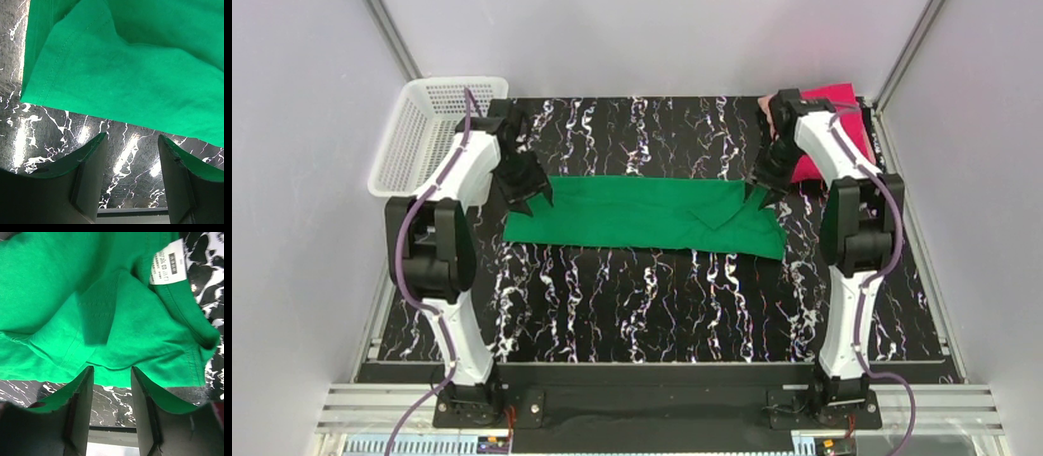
(1) Does the green hem at x=125, y=116 appear on the left or right relative to the tool tip?
Solution: left
(2) distance from camera to the green hem at x=125, y=116? I need it in centimeters. Leave out the unit.
Solution: 21.7
